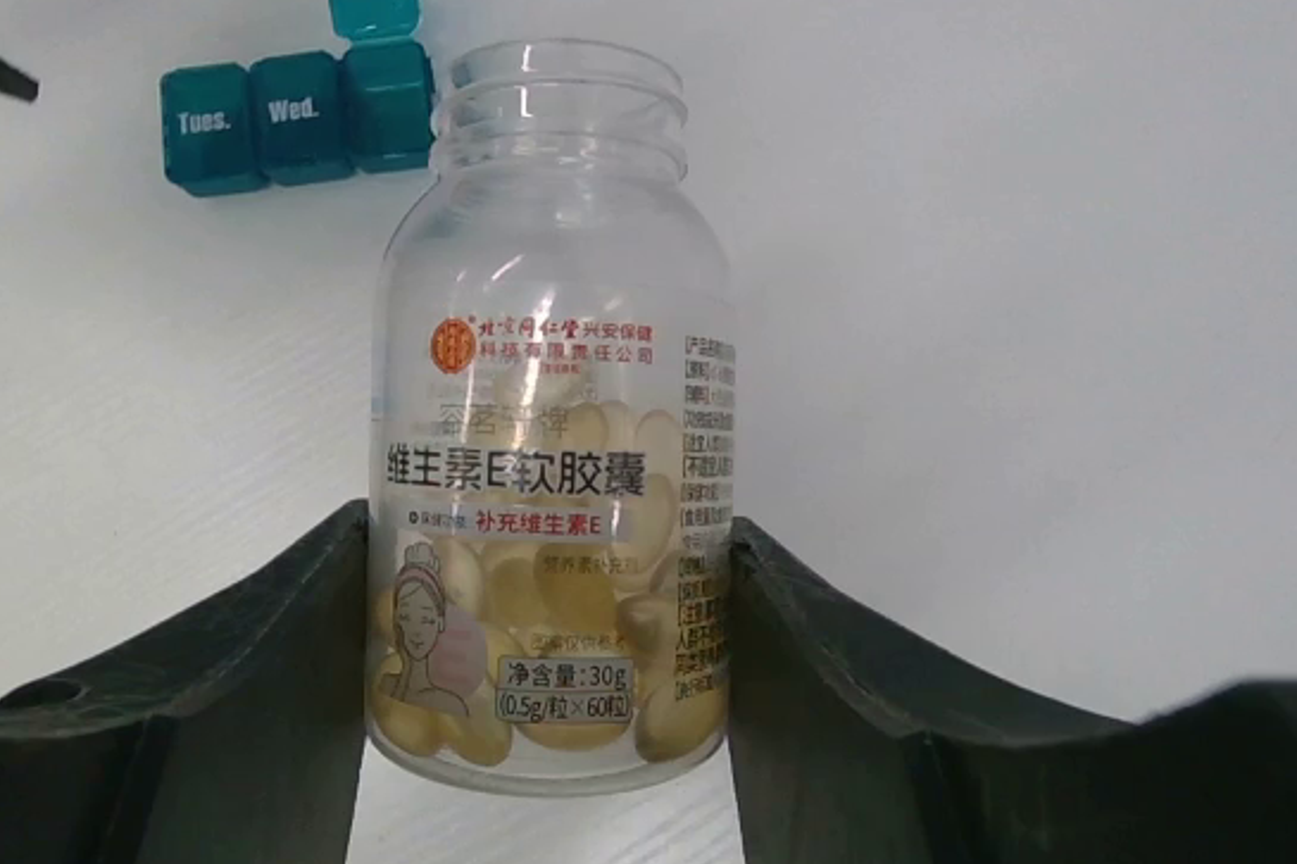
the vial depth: 10.8 cm
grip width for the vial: 4.6 cm
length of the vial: 9.1 cm
